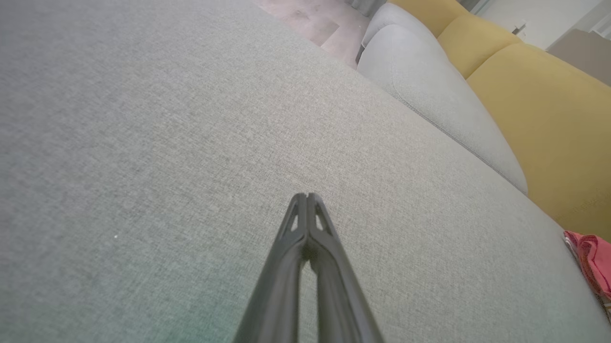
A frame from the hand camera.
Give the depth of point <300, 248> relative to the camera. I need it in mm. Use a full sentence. Relative to the camera, point <300, 248> sits at a depth of 74 mm.
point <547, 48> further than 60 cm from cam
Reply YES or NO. YES
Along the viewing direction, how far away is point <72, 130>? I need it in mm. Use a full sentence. In camera coordinates, point <72, 130> has a depth of 124 mm.
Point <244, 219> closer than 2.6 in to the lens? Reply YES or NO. NO
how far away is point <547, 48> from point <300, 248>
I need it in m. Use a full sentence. The real-world distance between point <300, 248> and point <547, 48> is approximately 2.160 m.
